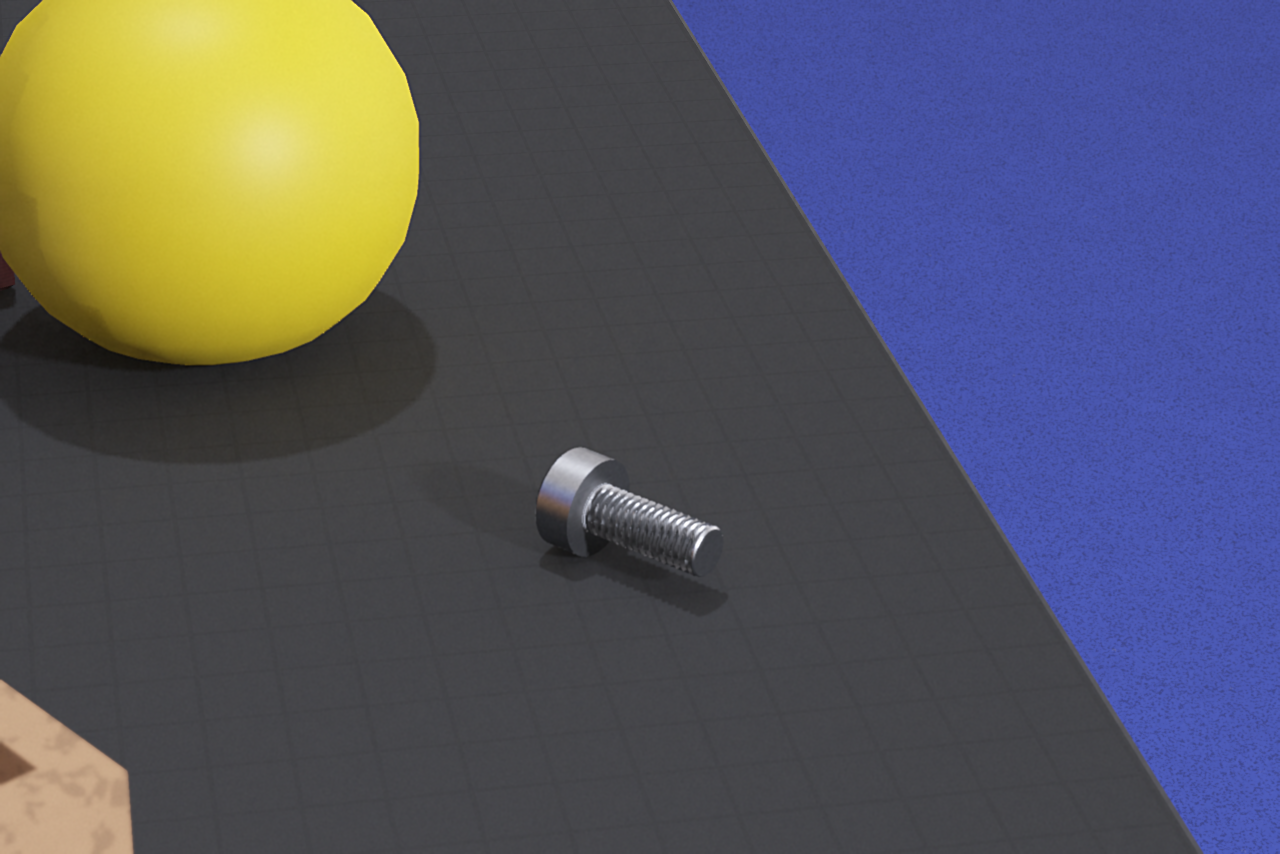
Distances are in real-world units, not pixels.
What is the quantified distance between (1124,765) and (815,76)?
2747 millimetres

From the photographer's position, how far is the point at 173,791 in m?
0.386

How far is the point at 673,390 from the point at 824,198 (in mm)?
2354

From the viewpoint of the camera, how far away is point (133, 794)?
385 millimetres

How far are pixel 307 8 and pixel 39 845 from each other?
0.776ft

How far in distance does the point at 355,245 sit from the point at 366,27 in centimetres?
3.7

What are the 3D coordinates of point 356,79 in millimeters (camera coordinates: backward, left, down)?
(-468, 45, -55)

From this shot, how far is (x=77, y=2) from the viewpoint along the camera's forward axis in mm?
467

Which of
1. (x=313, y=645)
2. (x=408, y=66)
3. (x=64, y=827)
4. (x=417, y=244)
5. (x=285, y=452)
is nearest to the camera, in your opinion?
(x=64, y=827)

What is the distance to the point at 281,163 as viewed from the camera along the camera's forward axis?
45.7 centimetres

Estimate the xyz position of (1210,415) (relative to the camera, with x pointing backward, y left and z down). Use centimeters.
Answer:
(-245.3, -47.2, -1.0)

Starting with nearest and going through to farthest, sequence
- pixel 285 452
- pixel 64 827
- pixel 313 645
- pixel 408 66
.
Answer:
pixel 64 827
pixel 313 645
pixel 285 452
pixel 408 66

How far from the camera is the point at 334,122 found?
46.2 cm

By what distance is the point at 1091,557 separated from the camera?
224.2 centimetres

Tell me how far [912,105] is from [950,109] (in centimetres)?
3.9

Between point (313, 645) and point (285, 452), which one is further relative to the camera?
point (285, 452)

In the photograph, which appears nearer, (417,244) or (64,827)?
(64,827)

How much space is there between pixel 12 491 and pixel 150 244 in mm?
43

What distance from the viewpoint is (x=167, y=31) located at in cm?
45.7

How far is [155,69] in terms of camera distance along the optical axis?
17.87 inches

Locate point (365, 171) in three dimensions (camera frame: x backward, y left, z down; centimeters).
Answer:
(-46.7, 4.3, -4.0)

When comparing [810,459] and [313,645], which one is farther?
[810,459]

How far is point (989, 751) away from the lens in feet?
1.310
